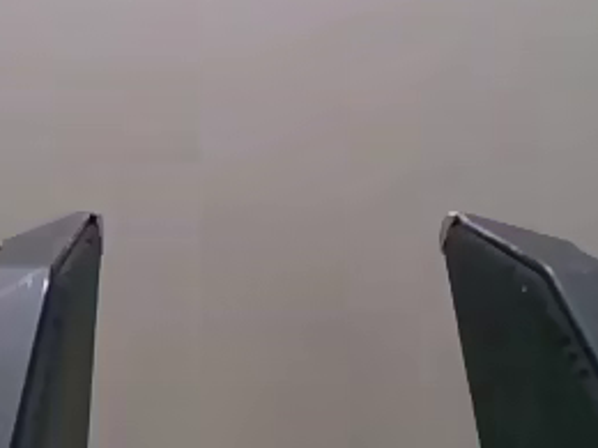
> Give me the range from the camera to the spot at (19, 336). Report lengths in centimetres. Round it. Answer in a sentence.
Relative to the camera, the spot at (19, 336) sits at a depth of 7 cm.
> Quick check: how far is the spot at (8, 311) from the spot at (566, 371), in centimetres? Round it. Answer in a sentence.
The segment joining the spot at (8, 311) and the spot at (566, 371) has a length of 4 cm.
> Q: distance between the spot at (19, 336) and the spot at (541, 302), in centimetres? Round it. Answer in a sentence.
The distance separating the spot at (19, 336) and the spot at (541, 302) is roughly 4 cm.
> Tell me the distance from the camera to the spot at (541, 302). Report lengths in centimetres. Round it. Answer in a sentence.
Seen from the camera, the spot at (541, 302) lies at a depth of 8 cm.
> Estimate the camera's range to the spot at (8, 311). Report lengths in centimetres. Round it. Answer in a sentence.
The camera sees the spot at (8, 311) at a depth of 7 cm.
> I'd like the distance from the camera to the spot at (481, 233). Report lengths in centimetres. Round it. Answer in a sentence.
Relative to the camera, the spot at (481, 233) sits at a depth of 10 cm.
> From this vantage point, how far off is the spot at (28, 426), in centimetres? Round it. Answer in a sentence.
As far as I can tell, the spot at (28, 426) is 6 cm from the camera.
